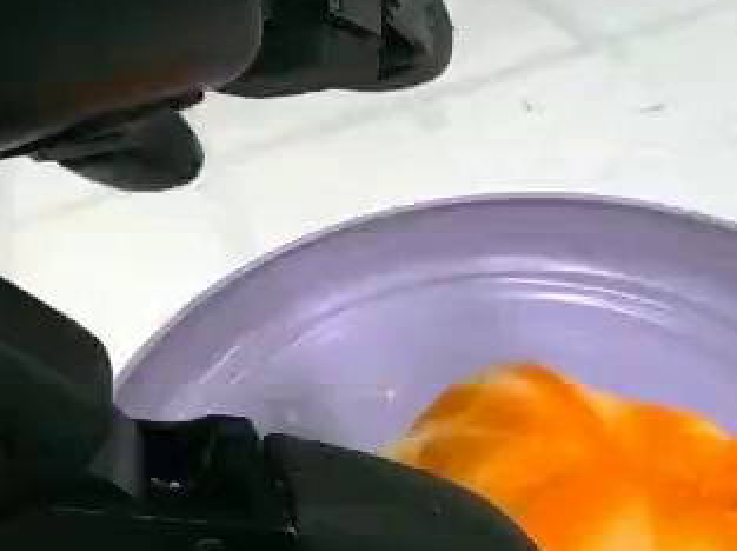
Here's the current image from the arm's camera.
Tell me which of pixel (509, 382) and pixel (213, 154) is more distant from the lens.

pixel (213, 154)

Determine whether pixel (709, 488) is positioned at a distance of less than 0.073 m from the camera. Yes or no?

no

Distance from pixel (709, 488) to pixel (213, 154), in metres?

approximately 0.272 m

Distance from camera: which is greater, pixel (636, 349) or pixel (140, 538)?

pixel (636, 349)

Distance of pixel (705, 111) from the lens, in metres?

approximately 0.364 m

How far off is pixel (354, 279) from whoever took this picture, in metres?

approximately 0.284 m

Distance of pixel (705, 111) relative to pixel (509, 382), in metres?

approximately 0.210 m

